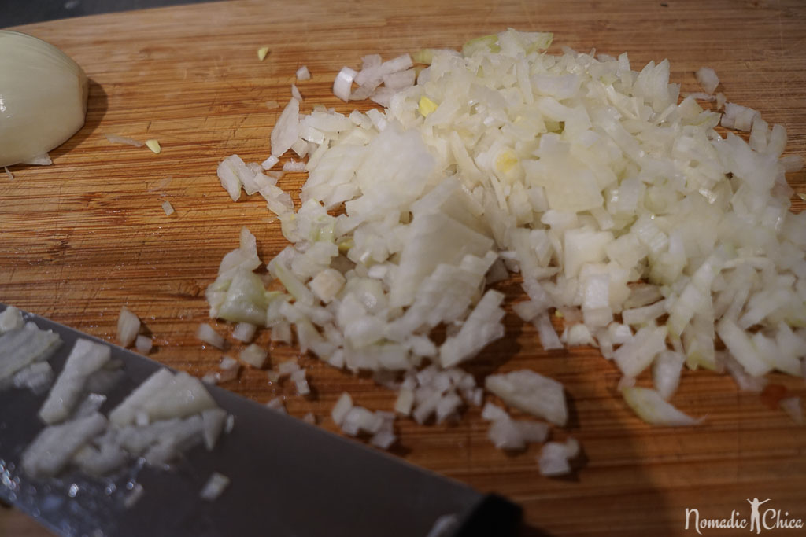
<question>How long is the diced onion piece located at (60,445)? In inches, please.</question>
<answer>0.9 inches</answer>
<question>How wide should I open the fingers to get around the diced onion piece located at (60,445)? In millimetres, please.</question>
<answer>9 millimetres</answer>
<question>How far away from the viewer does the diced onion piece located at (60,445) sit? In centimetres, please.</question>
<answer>17.3 centimetres</answer>
